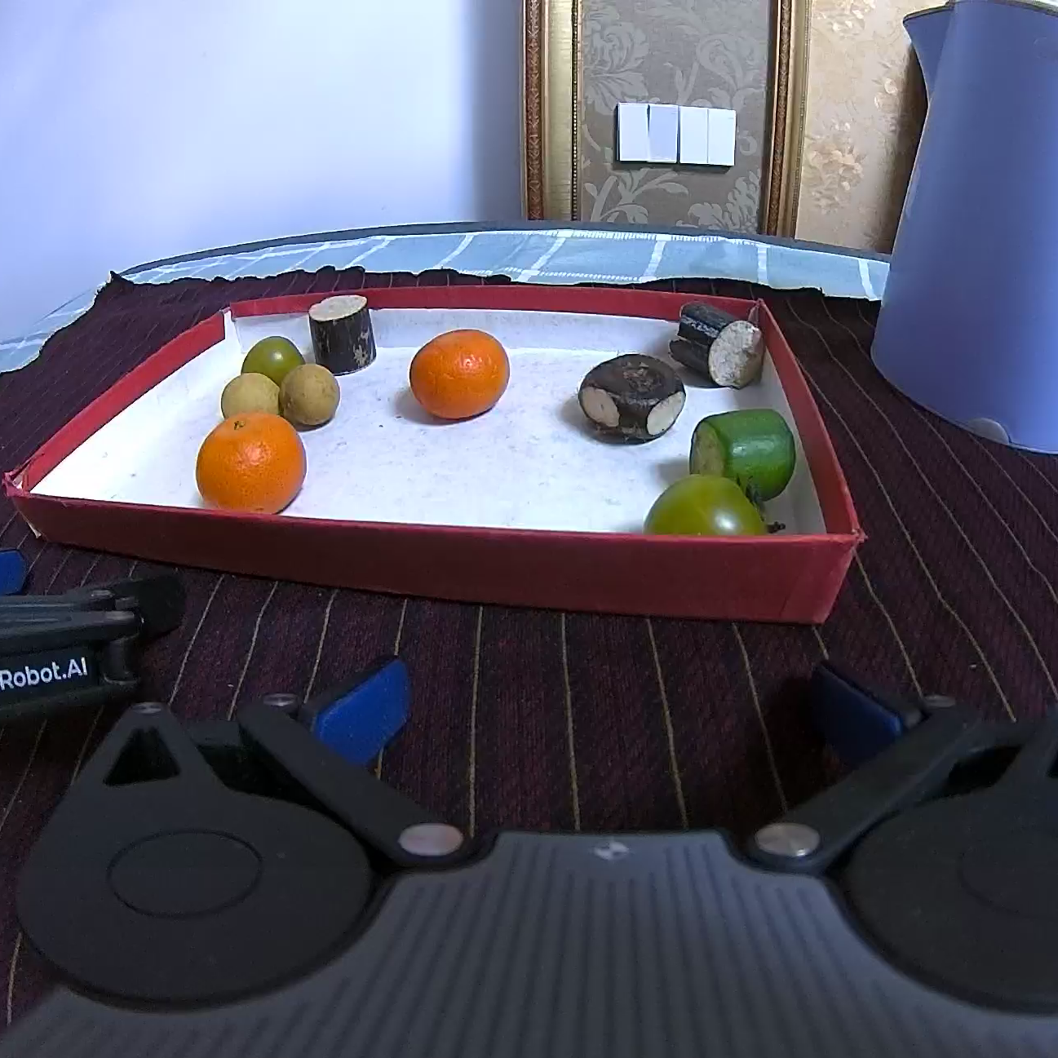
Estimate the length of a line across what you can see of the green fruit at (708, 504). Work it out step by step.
Real size ~ 2.8 cm
Opposite edges: (653, 503), (755, 506)
Size in pixels = sqrt((755 - 653)**2 + (506 - 503)**2) = 102 px
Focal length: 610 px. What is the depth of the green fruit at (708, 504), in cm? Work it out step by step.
Distance = focal length * real size / size in pixels = 610 * 2.8 / 102 = 16.7 cm
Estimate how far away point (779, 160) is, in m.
0.778
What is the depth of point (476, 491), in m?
0.213
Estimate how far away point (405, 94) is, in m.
0.727
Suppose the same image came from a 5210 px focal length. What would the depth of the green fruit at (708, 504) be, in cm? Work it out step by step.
Distance = focal length * real size / size in pixels = 5210 * 2.8 / 102 = 143.0 cm
